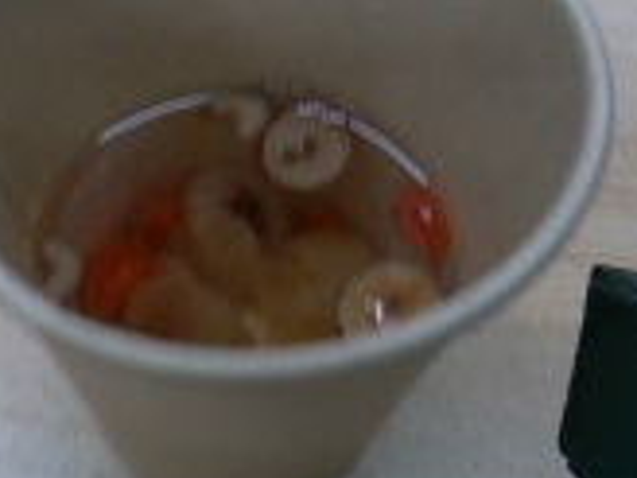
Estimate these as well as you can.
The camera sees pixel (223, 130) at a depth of 14 centimetres.
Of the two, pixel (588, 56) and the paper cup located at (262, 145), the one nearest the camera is pixel (588, 56).
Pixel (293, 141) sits 14 centimetres from the camera.
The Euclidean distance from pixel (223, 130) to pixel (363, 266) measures 3 centimetres.
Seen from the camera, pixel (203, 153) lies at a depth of 14 centimetres.
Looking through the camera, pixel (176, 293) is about 13 centimetres away.
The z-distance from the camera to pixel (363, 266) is 14 centimetres.
